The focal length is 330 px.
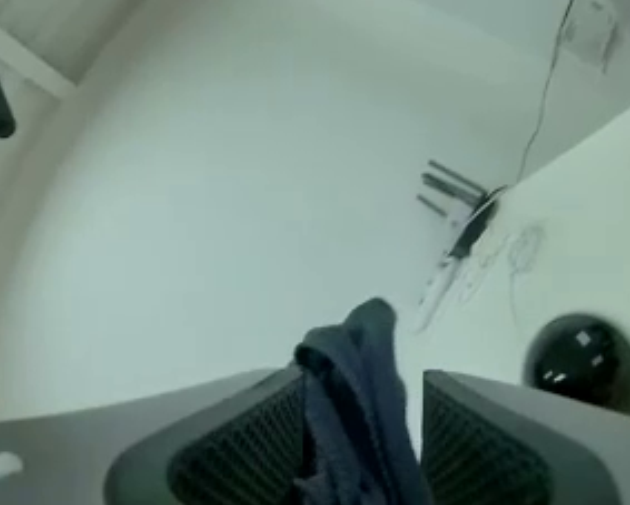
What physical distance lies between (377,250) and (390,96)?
573mm

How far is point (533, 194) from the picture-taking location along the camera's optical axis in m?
0.57

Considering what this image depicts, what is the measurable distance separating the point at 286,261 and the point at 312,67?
754mm

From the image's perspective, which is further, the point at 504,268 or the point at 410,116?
the point at 410,116

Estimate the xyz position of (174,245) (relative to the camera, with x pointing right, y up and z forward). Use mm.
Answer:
(-526, 19, 1246)

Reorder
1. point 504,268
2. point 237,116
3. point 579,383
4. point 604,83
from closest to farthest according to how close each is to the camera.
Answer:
point 579,383
point 504,268
point 604,83
point 237,116

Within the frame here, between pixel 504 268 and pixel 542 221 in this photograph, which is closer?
pixel 542 221

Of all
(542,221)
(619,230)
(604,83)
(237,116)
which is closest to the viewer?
(619,230)

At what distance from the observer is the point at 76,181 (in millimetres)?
1371

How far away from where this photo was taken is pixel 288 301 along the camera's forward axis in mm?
1154

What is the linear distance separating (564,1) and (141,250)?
1891 mm

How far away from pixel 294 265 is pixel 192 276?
0.39 m

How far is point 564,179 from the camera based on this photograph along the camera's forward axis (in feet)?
1.48

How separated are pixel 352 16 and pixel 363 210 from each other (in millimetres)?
812

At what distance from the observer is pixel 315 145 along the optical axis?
1.18 metres

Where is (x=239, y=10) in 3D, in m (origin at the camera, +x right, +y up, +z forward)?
(-0.376, 1.079, 1.297)

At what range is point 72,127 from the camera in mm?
1412

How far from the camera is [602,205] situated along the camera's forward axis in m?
0.31

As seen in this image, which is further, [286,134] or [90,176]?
[90,176]

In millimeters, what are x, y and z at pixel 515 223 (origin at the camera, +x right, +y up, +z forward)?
(399, 52, 598)

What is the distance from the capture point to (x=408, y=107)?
1119mm

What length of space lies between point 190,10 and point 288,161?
3.218ft

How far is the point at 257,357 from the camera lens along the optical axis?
1.16 metres
